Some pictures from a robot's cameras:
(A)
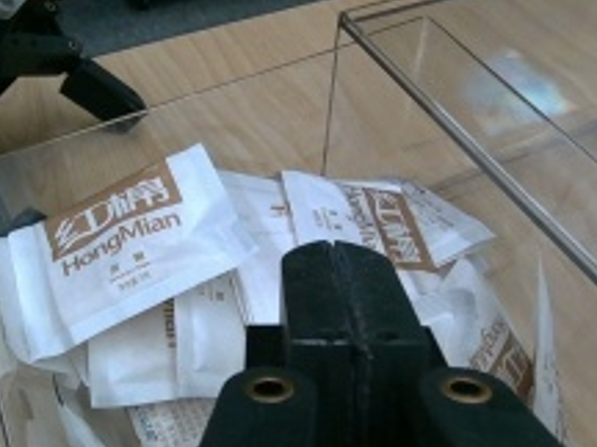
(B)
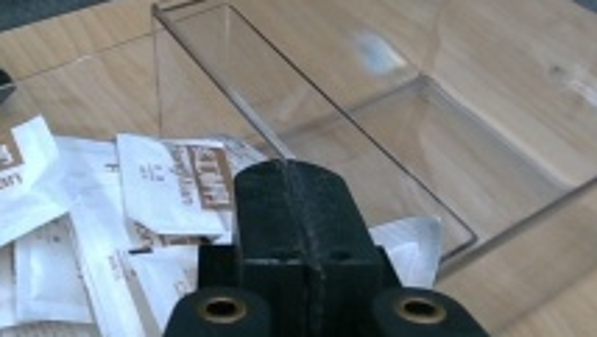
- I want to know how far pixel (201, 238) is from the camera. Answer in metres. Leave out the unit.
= 0.225
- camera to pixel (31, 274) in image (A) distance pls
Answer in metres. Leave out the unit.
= 0.174
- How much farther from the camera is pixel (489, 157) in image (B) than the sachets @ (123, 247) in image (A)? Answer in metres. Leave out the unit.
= 0.192
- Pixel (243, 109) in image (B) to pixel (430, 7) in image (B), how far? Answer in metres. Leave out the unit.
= 0.196
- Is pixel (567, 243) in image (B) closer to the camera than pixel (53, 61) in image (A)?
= Yep.
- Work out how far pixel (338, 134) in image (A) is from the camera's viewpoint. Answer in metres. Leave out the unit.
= 0.230
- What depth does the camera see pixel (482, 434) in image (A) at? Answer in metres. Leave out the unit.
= 0.062
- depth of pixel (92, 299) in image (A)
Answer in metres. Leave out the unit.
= 0.164
